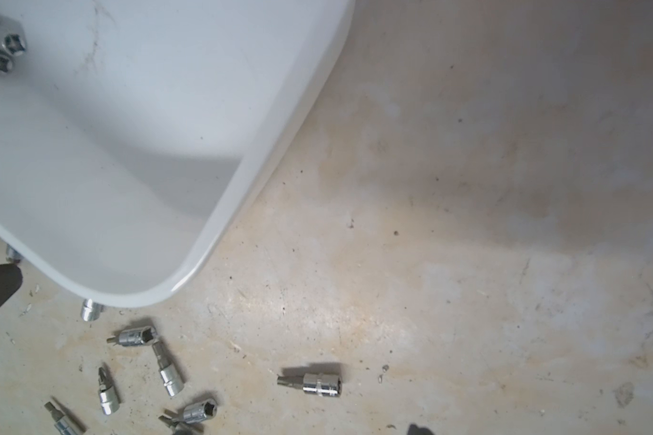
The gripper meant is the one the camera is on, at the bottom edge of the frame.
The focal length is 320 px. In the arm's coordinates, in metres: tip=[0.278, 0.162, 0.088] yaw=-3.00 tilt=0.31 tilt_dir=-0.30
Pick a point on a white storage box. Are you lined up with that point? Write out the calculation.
White storage box: at (217, 225)
Going straight down, the gripper lands at: (346, 305)
Offset right in the image ≈ -0.031 m
Offset up in the image ≈ 0.054 m
Image right, in the arm's axes = (cos(yaw), sin(yaw)) = (cos(-3.00), sin(-3.00)) = (-0.990, -0.141)
Image up, in the arm's axes = (-sin(yaw), cos(yaw)) = (0.141, -0.990)
Move = offset right × image right + offset up × image up = -0.031 × (-0.990, -0.141) + 0.054 × (0.141, -0.990) = (0.038, -0.049) m
Target = tip + move = (0.278, 0.162) + (0.038, -0.049) = (0.316, 0.113) m
Distance to move = √(0.038² + (-0.049)²) = 0.062 m
Lined up (within 0.02 m)? 0.062 ≥ 0.02, so no
